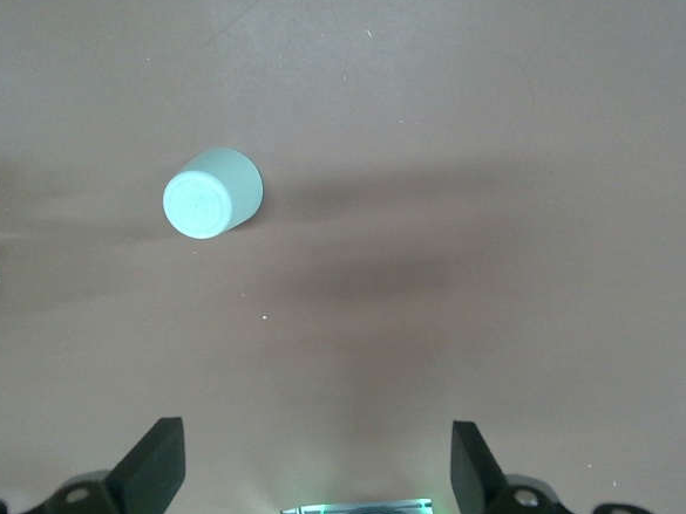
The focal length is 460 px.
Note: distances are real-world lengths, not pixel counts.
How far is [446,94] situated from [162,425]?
1.209 feet

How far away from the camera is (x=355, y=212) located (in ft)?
1.482

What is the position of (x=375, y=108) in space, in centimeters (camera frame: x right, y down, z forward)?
(3.0, -13.6, 41.8)

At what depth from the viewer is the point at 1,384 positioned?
532mm

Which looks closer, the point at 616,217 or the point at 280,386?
the point at 616,217

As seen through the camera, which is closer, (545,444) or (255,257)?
(255,257)

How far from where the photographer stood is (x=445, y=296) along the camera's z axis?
0.480 m

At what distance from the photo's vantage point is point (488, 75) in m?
0.405

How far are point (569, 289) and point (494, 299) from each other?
0.261ft

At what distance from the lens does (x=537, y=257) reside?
0.462m

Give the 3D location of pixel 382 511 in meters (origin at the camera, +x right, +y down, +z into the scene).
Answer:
(0.052, 0.333, 0.582)

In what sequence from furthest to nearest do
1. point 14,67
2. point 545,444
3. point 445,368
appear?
point 545,444 → point 445,368 → point 14,67

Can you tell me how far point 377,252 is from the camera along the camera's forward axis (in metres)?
0.465

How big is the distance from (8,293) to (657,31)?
68.4 cm

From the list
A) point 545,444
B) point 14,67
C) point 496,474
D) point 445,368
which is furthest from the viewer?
point 545,444

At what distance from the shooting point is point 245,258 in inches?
18.54

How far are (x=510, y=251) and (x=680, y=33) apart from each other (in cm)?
23.6

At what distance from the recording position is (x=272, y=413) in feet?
1.762

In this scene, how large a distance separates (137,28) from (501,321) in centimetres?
45.2

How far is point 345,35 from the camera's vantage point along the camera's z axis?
398 millimetres

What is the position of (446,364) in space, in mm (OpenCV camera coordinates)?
(117, 122, 508)

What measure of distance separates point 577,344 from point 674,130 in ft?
0.773

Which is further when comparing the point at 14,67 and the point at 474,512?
the point at 14,67
